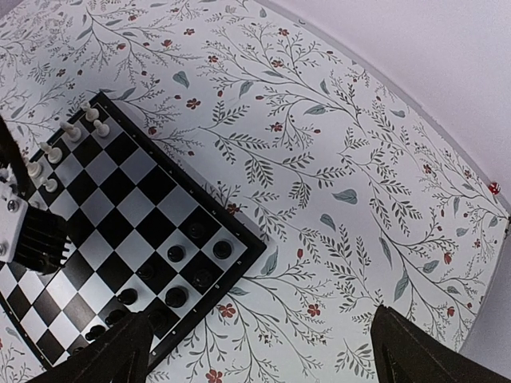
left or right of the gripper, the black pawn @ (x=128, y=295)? Left.
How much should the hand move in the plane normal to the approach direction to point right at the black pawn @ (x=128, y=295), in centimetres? 12 centimetres left; 10 centimetres down.
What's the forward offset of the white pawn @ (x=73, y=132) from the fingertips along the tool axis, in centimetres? 20 centimetres.
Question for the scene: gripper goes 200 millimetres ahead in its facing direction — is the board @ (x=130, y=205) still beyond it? No.
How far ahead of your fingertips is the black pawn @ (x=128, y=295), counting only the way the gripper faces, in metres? 0.10 metres.
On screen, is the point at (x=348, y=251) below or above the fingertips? Above.
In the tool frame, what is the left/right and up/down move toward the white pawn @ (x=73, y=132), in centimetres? 21 centimetres left; 4 centimetres up.
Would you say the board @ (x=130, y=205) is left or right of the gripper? Left.
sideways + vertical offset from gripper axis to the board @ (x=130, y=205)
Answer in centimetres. 13 centimetres left; 4 centimetres down.
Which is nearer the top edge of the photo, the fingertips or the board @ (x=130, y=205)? The board @ (x=130, y=205).
